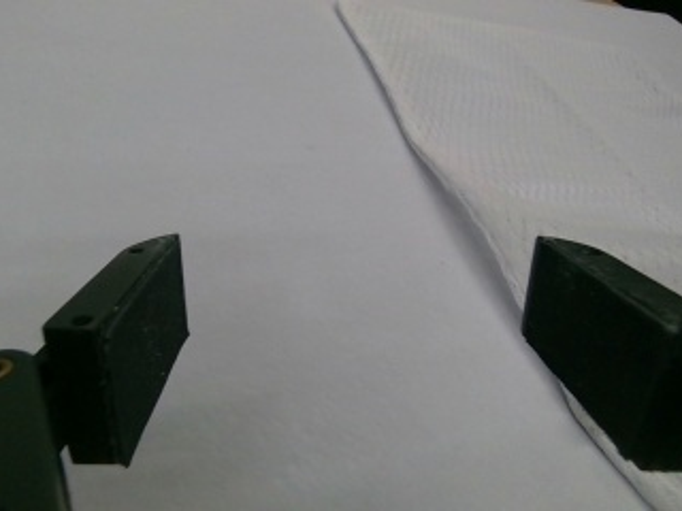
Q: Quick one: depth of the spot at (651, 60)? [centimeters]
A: ~45.2cm
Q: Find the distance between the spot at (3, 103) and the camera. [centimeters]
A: ~19.4cm
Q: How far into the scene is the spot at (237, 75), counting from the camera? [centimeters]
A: ~25.5cm
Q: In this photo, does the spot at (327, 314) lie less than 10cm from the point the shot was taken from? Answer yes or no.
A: no
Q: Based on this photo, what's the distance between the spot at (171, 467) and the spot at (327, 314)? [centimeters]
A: ~7.4cm
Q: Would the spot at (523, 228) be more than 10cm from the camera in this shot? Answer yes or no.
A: yes
